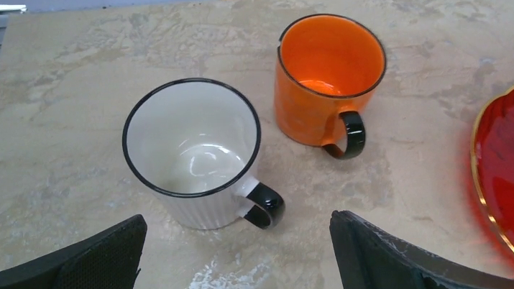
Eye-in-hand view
**After rotating the image 180 degrees, is the orange mug near <331, 54> on the left or right of the white mug near <192, 129>?**
Left

**If a horizontal line swept down the image from its top edge, which would it touch first, the white mug near <192, 129> or the orange mug near <331, 54>?**
The orange mug

**If this image were rotated 180 degrees, on which side of the orange mug near <331, 54> would the white mug near <192, 129> be, left or right?**
Right

